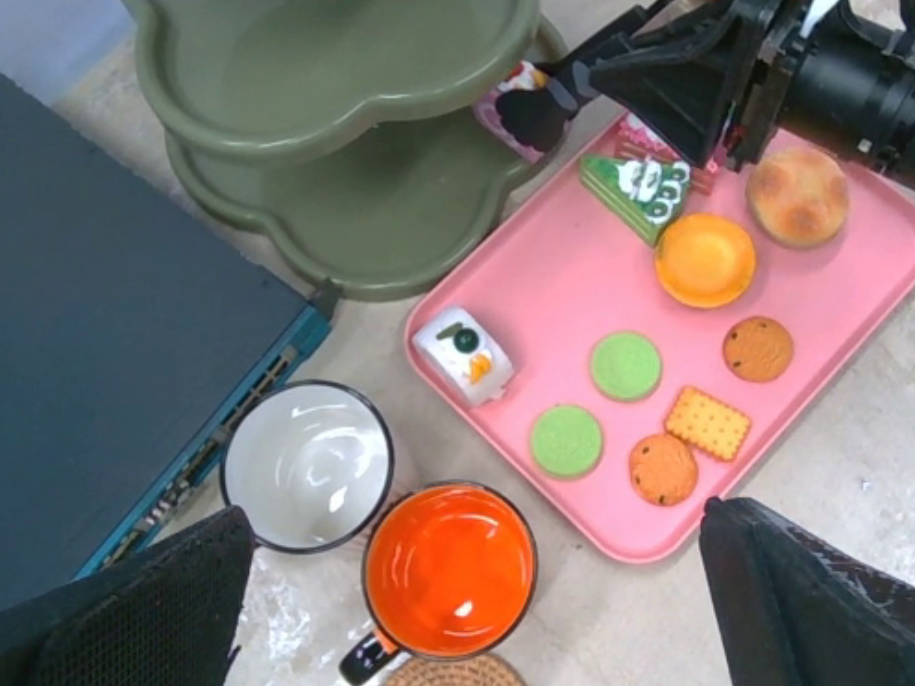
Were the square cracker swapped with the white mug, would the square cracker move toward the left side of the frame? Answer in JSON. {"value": "yes"}
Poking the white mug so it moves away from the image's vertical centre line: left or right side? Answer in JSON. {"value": "right"}
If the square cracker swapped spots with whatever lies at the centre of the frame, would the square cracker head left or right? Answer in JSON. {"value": "left"}
